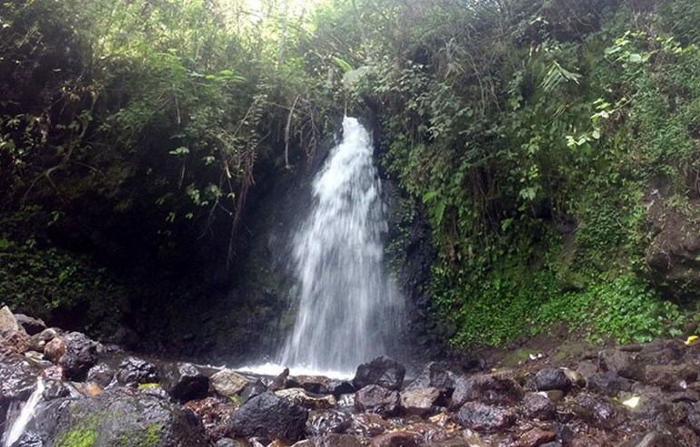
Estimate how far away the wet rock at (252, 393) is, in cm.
541.0
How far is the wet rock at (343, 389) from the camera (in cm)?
570.7
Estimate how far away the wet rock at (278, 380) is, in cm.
565.2
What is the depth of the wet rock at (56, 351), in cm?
553.9
